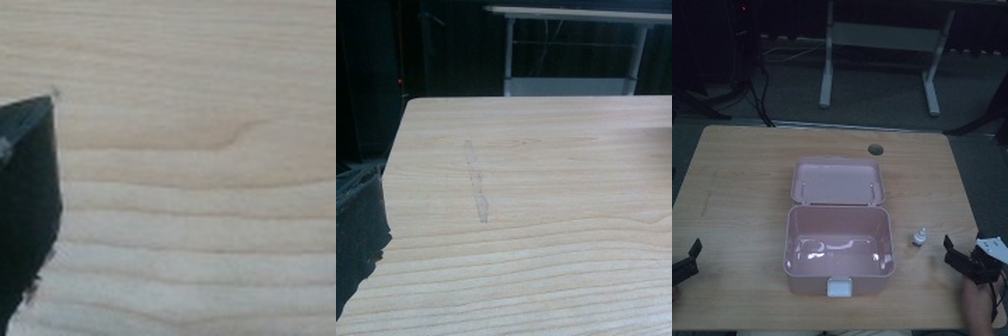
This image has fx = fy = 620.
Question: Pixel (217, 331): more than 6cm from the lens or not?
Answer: Yes.

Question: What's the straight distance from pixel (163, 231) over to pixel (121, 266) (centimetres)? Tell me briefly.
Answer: From pixel (163, 231) to pixel (121, 266) it is 1.4cm.

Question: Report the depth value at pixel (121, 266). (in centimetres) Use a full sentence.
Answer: As far as I can tell, pixel (121, 266) is 15.3cm from the camera.

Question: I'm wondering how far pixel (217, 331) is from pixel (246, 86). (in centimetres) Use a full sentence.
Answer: The direct distance between pixel (246, 86) and pixel (217, 331) works out to 8.5cm.

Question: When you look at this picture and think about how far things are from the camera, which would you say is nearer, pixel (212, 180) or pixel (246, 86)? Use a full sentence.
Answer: In the depth comparison of pixel (212, 180) and pixel (246, 86), the closer one is pixel (212, 180).

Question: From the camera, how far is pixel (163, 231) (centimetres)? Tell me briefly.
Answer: In this image, the depth of pixel (163, 231) is roughly 15.9cm.

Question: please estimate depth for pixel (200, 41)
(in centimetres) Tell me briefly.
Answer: From the viewpoint of this photo, pixel (200, 41) is 21.4cm away.

